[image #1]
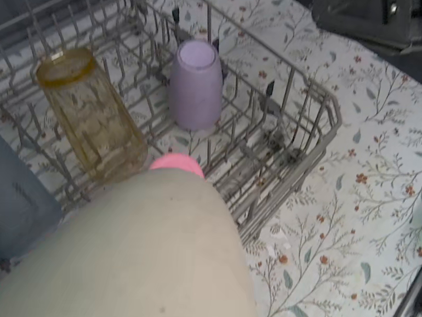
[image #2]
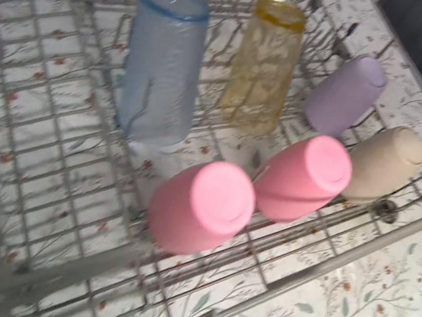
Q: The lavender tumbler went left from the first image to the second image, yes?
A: no
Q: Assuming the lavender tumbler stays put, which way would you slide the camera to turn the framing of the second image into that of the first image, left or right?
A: right
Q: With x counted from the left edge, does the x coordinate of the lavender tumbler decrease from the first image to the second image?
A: no
